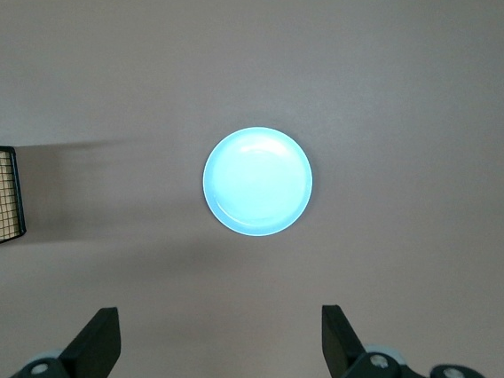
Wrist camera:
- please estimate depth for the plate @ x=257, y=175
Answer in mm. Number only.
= 597
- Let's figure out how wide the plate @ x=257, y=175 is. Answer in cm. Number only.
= 18.7
